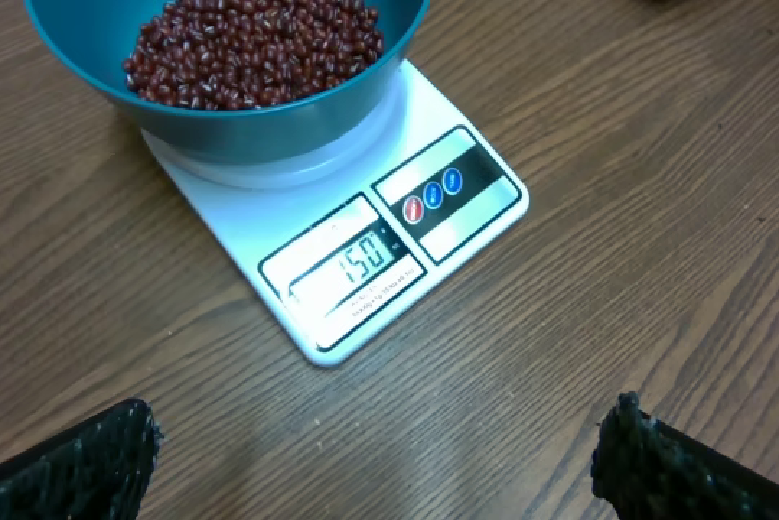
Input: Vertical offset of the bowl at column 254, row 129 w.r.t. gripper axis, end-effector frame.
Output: Up 39 millimetres
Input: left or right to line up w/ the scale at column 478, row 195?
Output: Right
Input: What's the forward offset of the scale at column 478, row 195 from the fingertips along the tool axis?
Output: 177 millimetres
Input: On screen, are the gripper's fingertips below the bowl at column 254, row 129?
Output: Yes
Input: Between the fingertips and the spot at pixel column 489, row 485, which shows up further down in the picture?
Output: The spot at pixel column 489, row 485
